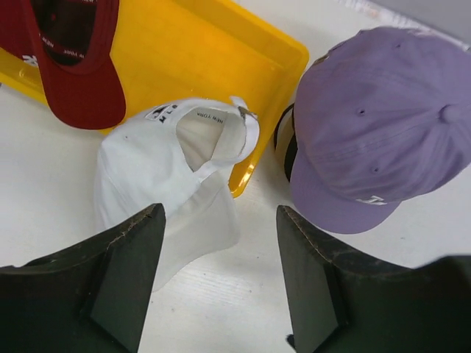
Looking through the camera, the yellow tray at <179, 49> is about 17.6 in away.
Looking through the camera, the red cap at <71, 32> is about 16.0 in away.
Looking through the camera, the white hat is about 11.0 in away.
I need to move sideways to line up with the white hat, and the move is 2.4 in left.
The left/right gap between the gripper fingers and the red cap at <71, 32> measures 8.8 in left.
